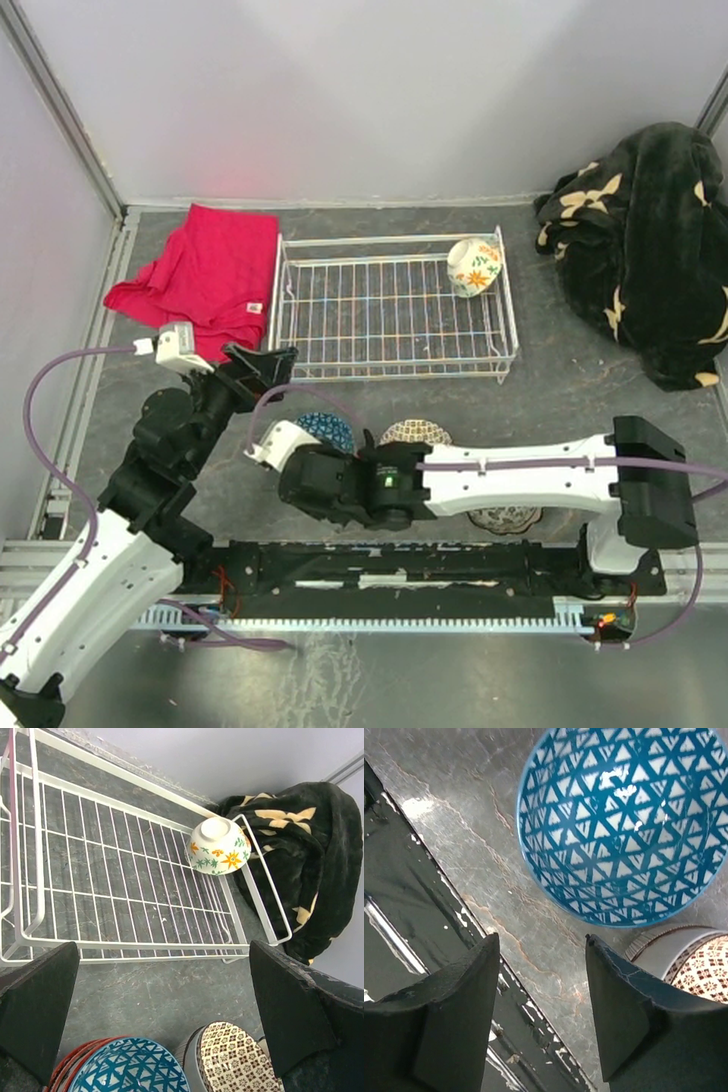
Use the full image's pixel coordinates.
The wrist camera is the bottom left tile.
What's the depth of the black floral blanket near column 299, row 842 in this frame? 63.6 cm
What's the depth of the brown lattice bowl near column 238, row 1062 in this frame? 33.8 cm
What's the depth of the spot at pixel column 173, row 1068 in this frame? 26.3 cm
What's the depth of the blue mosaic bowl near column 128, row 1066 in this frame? 27.0 cm
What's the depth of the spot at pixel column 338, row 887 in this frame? 65.9 cm
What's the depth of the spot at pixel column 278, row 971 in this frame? 11.2 cm
